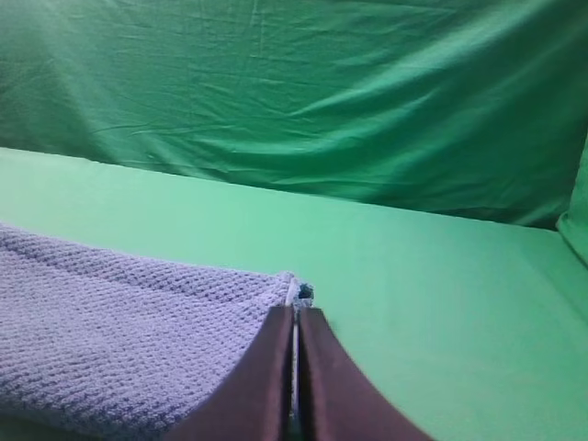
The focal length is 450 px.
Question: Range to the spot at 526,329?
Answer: 44.5 centimeters

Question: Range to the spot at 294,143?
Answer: 77.8 centimeters

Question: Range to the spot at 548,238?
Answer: 64.2 centimeters

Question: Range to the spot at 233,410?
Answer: 7.2 centimeters

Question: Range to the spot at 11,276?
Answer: 44.1 centimeters

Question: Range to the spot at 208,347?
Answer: 35.1 centimeters

